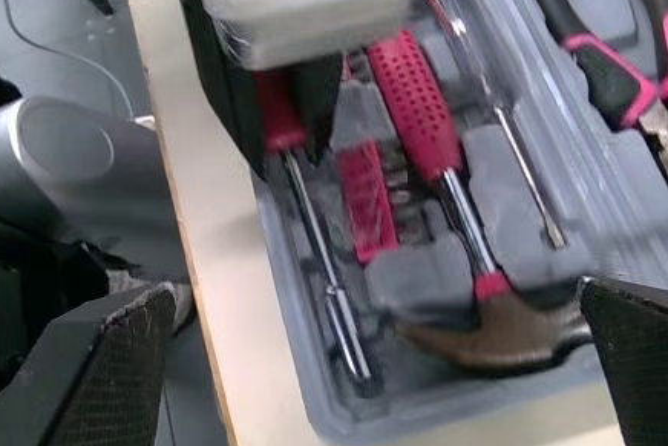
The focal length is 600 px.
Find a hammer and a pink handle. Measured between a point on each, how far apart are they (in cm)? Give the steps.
Hammer: at (517, 336), depth ≈ 19.8 cm
Pink handle: at (405, 78), depth ≈ 24.4 cm
Gap across the image ≈ 10.3 cm
Depth gap = 24.4 - 19.8 = 4.6 cm
Straight-line distance = √(gap across the image² + depth gap²) = √(10.3² + 4.6²) = 11.3 cm
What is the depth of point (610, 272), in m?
0.203
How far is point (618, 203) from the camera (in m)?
0.211
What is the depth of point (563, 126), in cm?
22.6
